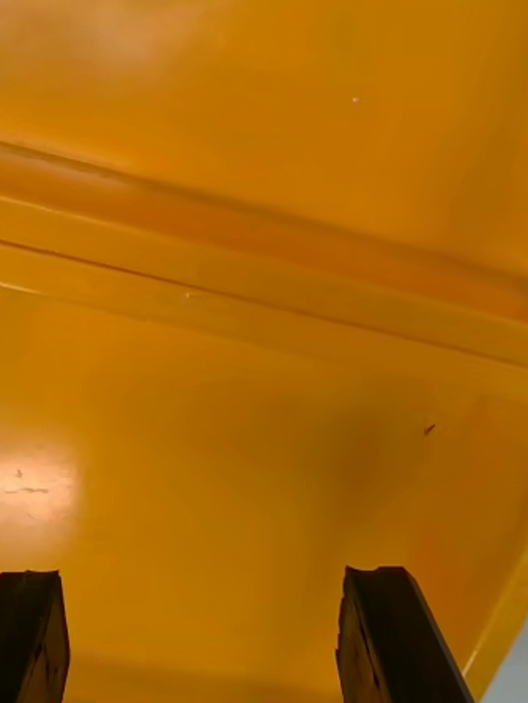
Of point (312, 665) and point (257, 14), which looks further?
point (312, 665)

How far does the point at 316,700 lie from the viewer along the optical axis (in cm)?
38.2

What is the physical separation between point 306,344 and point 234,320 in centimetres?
2.7

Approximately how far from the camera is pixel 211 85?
0.24 metres

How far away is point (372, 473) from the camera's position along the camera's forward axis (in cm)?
32.0

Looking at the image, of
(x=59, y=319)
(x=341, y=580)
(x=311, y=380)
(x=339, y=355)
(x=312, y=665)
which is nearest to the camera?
(x=339, y=355)

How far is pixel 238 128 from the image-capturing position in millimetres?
244

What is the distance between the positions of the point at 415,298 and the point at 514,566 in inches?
5.15

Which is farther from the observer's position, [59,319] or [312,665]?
[312,665]

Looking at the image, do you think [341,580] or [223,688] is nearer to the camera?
[341,580]

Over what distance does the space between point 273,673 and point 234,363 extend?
0.649 ft

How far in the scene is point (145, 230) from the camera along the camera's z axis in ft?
0.64

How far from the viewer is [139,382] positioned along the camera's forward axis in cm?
28.4

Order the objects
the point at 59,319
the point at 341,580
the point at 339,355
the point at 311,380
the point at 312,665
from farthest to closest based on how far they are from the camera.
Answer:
the point at 312,665 > the point at 341,580 > the point at 311,380 > the point at 59,319 > the point at 339,355

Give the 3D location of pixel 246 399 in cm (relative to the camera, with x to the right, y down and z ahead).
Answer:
(-0.9, 2.2, 29.5)

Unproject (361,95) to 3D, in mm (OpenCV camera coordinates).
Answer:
(39, -103, 245)

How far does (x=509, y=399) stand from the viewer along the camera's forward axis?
23.4 centimetres

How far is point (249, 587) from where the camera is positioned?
0.34 metres

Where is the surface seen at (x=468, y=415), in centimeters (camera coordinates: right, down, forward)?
(9.8, 3.0, 31.2)

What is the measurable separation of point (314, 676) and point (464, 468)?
15.9 centimetres

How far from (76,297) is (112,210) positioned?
3.2 cm

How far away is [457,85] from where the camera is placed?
0.25m

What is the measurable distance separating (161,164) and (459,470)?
0.668 feet
